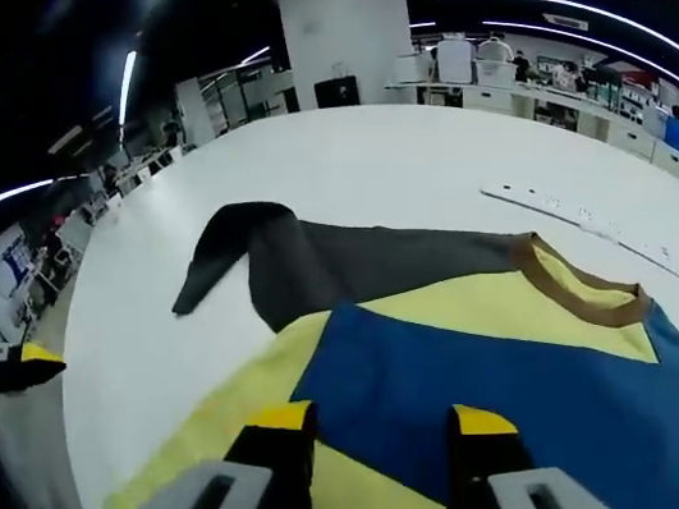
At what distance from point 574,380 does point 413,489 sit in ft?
0.356

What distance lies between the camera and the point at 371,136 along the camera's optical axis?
1.807 feet

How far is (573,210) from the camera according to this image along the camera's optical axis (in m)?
0.225

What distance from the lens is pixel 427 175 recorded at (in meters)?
0.340

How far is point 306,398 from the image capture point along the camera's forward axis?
0.138 meters

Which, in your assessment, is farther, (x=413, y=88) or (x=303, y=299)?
(x=413, y=88)

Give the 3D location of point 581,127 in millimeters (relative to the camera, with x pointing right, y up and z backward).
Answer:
(3422, 2067, -2446)

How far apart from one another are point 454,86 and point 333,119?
4.981 ft

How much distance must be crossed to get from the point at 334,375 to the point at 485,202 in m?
0.240

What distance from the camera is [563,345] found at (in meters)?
0.115

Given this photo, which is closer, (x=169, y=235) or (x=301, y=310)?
(x=301, y=310)

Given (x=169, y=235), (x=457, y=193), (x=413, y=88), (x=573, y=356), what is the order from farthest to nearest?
(x=413, y=88), (x=169, y=235), (x=457, y=193), (x=573, y=356)

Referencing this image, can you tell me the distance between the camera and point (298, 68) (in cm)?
243.0

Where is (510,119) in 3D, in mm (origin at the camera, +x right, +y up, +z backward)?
(466, 405, -587)

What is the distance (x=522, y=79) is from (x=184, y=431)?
559.4 centimetres

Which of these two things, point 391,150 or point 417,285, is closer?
point 417,285

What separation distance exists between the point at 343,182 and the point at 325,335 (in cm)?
25.5

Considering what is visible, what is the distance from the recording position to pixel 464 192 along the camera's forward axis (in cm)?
28.9

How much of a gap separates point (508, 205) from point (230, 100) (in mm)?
6033

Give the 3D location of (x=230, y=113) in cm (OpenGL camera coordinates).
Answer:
(-236.2, 300.5, -482.5)

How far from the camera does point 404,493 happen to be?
0.280ft

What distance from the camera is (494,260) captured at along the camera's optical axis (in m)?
0.188

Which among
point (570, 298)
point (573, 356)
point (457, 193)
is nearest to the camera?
point (573, 356)
